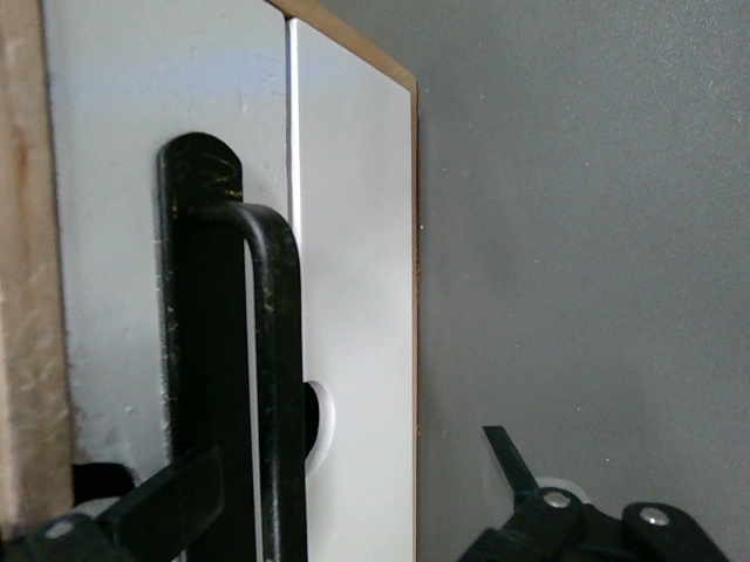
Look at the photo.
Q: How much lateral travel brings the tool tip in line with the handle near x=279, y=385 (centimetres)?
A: left: 1.7 cm
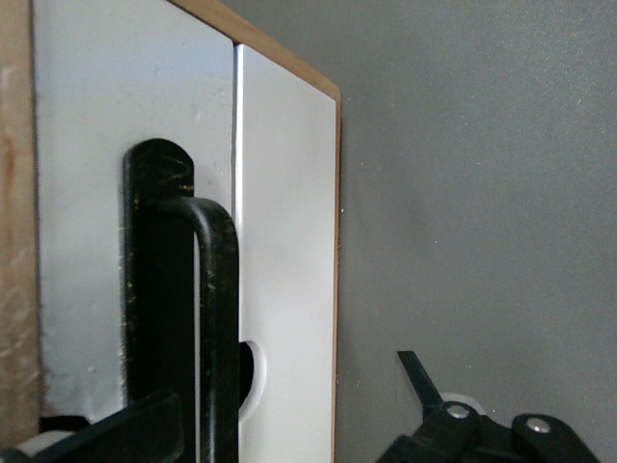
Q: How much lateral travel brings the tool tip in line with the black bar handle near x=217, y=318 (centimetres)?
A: left: 2.0 cm
